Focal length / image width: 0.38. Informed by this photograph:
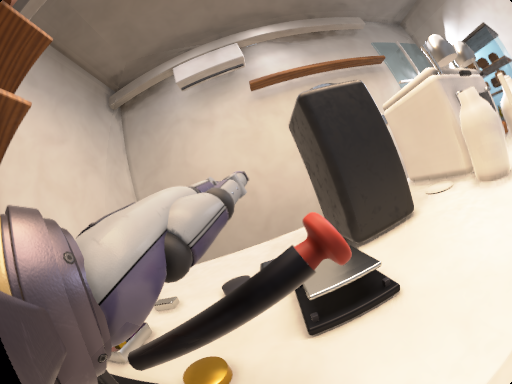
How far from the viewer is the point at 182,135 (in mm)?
2093

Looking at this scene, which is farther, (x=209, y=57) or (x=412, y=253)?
(x=209, y=57)

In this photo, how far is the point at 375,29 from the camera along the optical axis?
2039mm

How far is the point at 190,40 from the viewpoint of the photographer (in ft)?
6.130

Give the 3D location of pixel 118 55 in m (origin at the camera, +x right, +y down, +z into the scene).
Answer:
(-1.702, -1.690, 1.510)

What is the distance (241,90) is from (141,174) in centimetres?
160.6

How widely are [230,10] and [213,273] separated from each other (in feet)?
8.873

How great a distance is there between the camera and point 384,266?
342 millimetres

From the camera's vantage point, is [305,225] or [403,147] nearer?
[305,225]

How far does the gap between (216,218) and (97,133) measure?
7.975 feet

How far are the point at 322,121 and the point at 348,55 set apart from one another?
2573 millimetres

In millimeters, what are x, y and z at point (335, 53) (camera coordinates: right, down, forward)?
(1119, -1950, 2050)

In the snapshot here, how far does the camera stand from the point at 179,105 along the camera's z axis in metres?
2.113

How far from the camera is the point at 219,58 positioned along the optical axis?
71.85 inches

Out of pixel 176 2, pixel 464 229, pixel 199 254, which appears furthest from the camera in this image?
pixel 176 2

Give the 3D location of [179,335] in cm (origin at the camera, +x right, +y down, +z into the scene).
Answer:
(-5.1, 9.5, 9.5)

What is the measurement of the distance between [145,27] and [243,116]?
1.667 meters

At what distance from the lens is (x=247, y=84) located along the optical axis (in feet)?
6.830

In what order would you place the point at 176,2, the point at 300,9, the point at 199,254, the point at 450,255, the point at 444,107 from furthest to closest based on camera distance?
1. the point at 300,9
2. the point at 176,2
3. the point at 444,107
4. the point at 450,255
5. the point at 199,254

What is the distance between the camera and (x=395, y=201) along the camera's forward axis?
0.503m

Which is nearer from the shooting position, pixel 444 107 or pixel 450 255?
pixel 450 255

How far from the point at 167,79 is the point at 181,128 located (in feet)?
2.824

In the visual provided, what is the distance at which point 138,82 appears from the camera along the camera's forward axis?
184.9 cm
